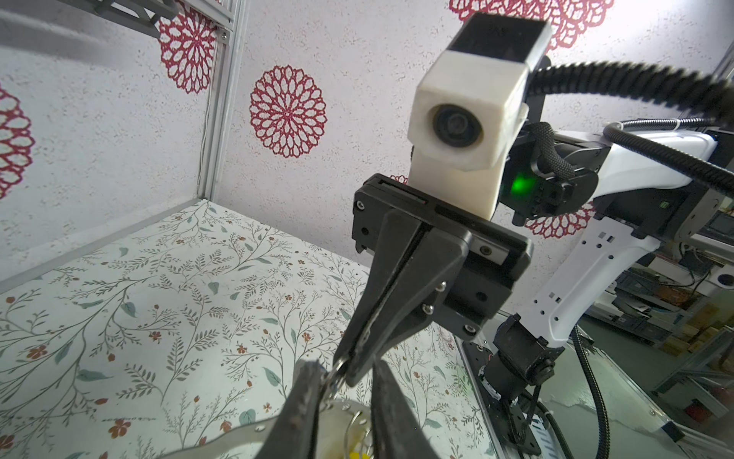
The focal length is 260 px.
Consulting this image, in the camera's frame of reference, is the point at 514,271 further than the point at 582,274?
No

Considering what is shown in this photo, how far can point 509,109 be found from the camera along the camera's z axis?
0.269 ft

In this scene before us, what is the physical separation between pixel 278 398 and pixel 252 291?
196mm

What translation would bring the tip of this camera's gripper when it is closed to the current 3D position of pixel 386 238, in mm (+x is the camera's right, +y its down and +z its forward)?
(23, -45, 45)

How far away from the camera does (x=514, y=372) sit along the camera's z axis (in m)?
0.45

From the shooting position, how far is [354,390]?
390mm

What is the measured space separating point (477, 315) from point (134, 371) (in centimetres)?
38.0

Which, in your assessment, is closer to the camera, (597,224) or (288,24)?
(597,224)

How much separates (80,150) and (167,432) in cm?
41.8

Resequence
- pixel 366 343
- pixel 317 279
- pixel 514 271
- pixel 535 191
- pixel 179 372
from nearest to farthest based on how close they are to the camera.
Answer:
pixel 366 343
pixel 514 271
pixel 535 191
pixel 179 372
pixel 317 279

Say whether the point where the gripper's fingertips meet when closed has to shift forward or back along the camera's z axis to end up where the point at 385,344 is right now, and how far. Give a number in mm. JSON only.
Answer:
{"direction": "forward", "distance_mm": 38}

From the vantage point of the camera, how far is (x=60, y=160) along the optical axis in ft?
1.27

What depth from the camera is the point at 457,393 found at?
18.06 inches

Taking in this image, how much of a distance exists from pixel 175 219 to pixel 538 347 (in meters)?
0.74

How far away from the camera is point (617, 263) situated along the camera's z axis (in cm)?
35.7

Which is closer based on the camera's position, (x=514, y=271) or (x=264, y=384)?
(x=514, y=271)

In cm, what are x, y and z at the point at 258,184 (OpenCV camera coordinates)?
(-25.4, -11.8, 75.4)

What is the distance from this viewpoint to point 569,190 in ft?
0.68

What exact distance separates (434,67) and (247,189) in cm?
74.7

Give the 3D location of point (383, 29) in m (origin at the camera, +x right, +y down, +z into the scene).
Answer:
(0.089, -0.422, 0.585)

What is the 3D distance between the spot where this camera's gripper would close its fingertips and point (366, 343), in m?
0.02

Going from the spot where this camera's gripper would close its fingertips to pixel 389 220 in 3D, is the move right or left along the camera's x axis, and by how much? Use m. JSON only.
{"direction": "right", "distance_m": 0.026}

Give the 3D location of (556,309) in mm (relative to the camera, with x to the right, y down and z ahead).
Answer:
(330, 119, 399)

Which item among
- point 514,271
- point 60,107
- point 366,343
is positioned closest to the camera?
point 366,343

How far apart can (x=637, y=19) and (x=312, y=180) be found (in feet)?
2.51

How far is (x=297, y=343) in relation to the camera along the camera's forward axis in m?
0.42

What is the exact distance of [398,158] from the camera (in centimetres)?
67.9
